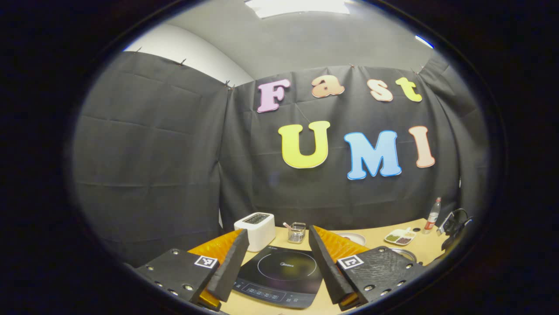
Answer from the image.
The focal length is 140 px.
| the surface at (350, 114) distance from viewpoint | 85.6 cm. |
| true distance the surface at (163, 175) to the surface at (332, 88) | 145.2 cm. |
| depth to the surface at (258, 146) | 106.5 cm. |
